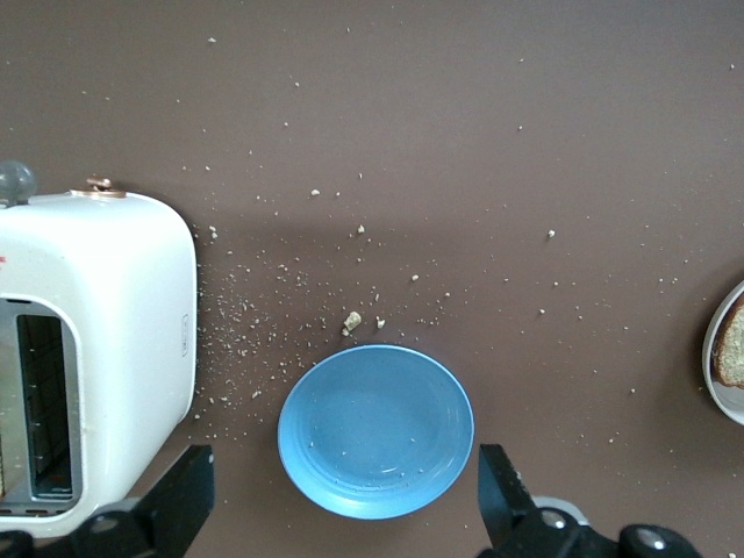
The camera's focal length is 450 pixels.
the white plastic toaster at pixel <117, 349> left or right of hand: left
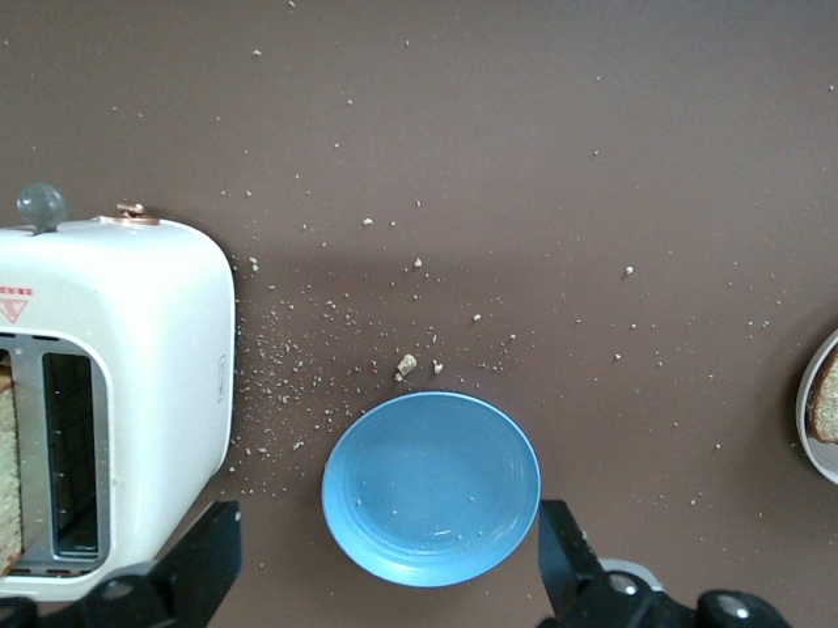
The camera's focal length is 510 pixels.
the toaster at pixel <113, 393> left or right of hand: left
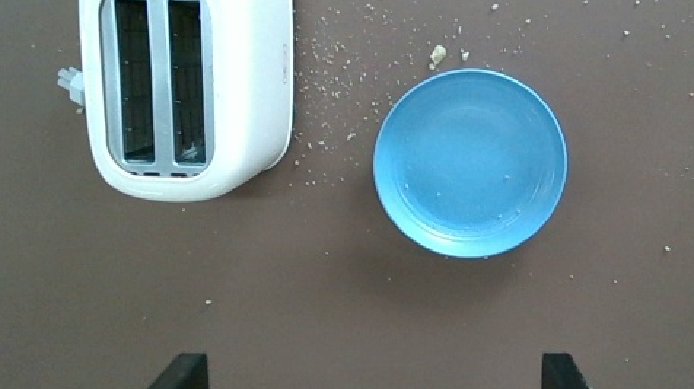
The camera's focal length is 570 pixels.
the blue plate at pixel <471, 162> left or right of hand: right
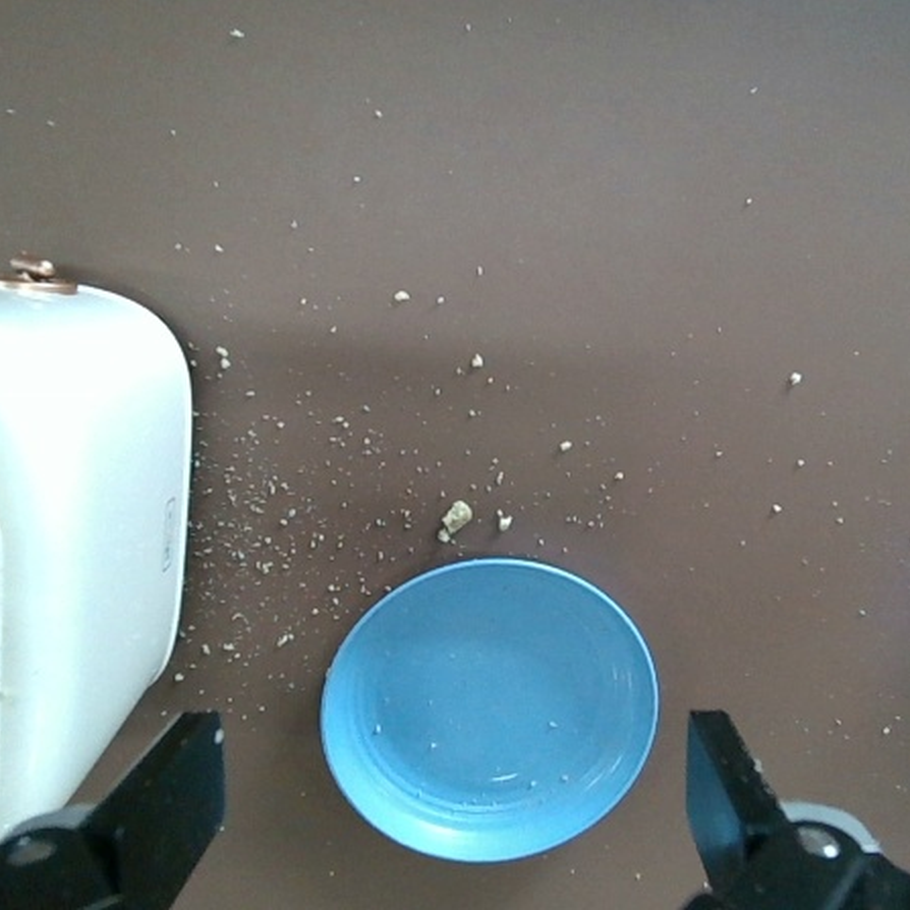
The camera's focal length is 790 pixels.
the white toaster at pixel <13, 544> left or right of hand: left
